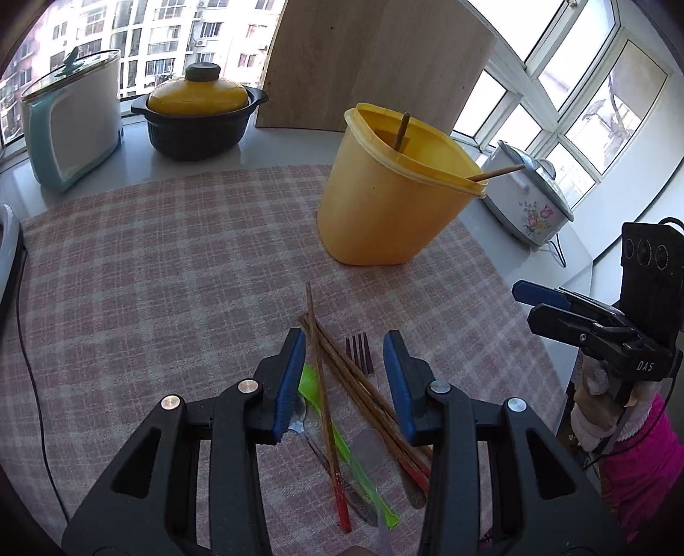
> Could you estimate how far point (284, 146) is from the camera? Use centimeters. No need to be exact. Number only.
39
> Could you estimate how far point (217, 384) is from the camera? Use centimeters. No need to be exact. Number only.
17
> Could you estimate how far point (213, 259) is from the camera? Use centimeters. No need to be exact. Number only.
23
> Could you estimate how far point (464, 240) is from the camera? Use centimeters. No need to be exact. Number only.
42
